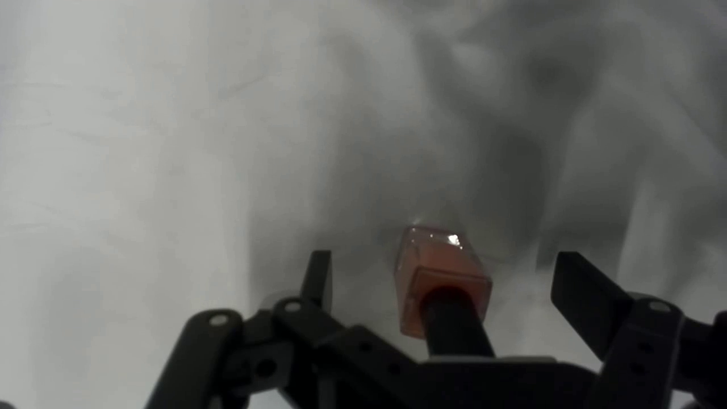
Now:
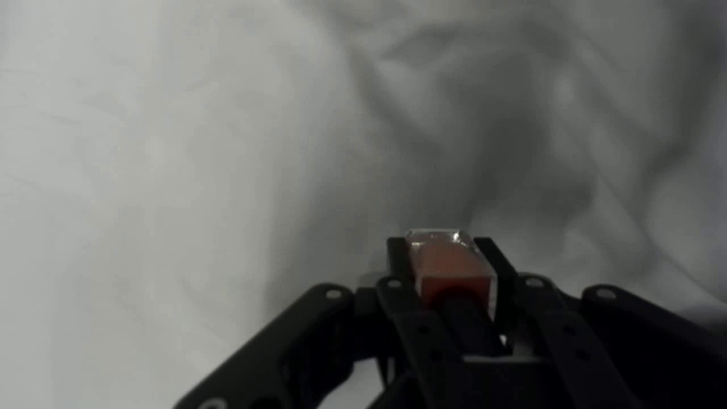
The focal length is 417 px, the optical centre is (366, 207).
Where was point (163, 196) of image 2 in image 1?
[206, 217]
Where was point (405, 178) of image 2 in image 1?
[487, 184]
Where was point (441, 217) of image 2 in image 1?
[530, 228]
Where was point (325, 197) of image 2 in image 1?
[392, 210]
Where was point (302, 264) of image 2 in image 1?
[366, 288]
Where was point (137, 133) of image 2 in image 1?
[173, 147]
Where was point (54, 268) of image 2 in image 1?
[89, 303]
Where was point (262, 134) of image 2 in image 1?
[317, 141]
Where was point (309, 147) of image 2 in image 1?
[373, 154]
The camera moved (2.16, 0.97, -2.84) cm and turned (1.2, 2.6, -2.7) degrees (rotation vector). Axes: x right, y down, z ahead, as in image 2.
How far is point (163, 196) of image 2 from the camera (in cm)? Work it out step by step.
In image 1: (206, 217)
Lens distortion: small
With the camera's turn undone = (206, 217) rotated by (-1.2, -2.6, 2.7) degrees = (183, 218)
Parallax in y = 218 - 196 = 22 px
Pixels from centre = 218 - 207 = 11 px
Depth = (focal length * move down - pixels from centre * move ahead) / parallax = (417 * 0.97 - 11 * (-2.84)) / 22 = (404.49 - (-31.24)) / 22 = 435.73 / 22 = 19.8 cm
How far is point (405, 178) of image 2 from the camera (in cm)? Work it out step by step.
In image 1: (487, 184)
Lens distortion: small
With the camera's turn undone = (487, 184) rotated by (-1.2, -2.6, 2.7) degrees = (467, 198)
Parallax in x = 467 - 405 = 62 px
Pixels from centre = 467 - 366 = 101 px
Depth = (focal length * move right - pixels from centre * move ahead) / parallax = (417 * 2.16 - 101 * (-2.84)) / 62 = (900.72 - (-286.84)) / 62 = 1187.56 / 62 = 19.2 cm
